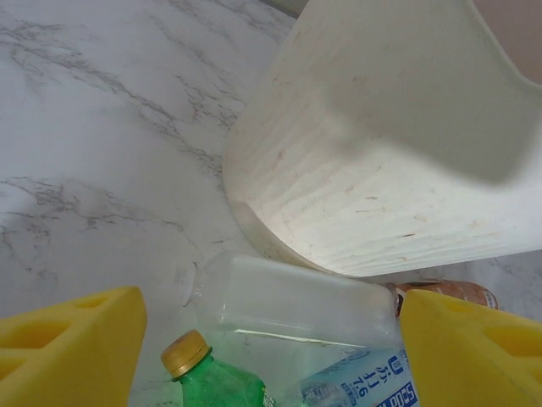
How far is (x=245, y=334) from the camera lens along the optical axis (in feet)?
0.930

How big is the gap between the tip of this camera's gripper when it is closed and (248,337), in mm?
209

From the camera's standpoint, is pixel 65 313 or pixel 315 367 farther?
pixel 315 367

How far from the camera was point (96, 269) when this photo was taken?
0.806 feet

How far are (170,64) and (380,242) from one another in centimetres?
27.9

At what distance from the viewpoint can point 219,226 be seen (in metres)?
0.309

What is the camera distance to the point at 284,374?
288mm

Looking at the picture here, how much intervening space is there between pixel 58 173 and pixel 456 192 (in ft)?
0.895

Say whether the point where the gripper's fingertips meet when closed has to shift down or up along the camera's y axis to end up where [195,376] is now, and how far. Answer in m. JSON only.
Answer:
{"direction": "down", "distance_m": 0.085}

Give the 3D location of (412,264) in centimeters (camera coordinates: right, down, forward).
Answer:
(10.2, 4.4, 23.5)

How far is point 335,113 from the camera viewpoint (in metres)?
0.182

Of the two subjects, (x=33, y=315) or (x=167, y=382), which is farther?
(x=167, y=382)

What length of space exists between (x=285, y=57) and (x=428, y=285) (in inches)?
11.19

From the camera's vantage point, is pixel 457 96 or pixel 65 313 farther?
pixel 457 96

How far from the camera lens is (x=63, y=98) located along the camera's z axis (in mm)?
279

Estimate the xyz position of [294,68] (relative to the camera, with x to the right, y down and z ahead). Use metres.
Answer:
(0.016, -0.086, 0.213)

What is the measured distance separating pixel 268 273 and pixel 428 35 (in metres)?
0.183

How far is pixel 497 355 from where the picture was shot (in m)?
0.060

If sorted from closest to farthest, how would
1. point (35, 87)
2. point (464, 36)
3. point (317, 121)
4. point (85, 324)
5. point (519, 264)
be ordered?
point (85, 324) < point (464, 36) < point (317, 121) < point (35, 87) < point (519, 264)

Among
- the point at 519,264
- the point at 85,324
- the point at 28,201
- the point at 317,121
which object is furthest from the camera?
the point at 519,264

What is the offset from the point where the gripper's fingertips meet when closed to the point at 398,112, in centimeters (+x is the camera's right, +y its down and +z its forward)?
(5.9, -7.1, 5.7)

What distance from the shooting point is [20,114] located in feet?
0.845

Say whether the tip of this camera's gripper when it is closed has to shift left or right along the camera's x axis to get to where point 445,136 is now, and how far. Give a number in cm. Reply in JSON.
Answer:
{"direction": "right", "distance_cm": 7.5}

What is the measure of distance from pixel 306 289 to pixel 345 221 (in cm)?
8.3

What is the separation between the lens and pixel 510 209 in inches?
5.96

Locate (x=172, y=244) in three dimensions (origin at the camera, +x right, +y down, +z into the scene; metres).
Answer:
(-0.083, 0.036, 0.281)

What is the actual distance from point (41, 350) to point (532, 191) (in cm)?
17.5
